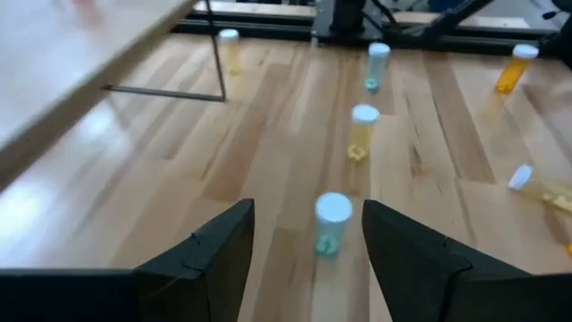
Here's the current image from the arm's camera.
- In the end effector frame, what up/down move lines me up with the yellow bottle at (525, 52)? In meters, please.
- 0.064 m up
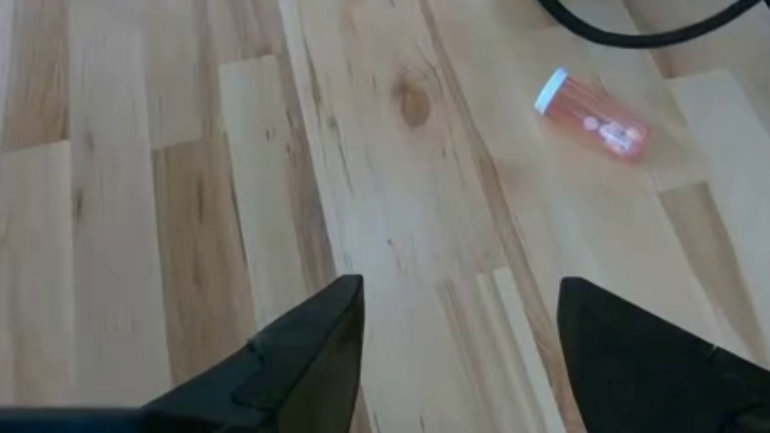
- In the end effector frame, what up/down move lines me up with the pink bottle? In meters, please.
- 0.005 m up
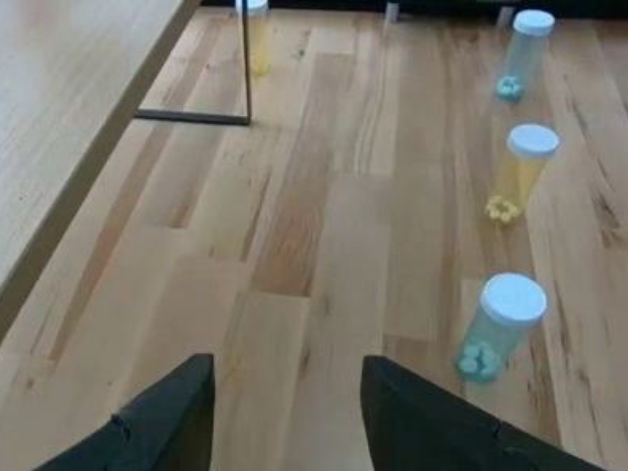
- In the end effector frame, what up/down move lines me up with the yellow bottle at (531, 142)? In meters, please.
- 0.035 m up
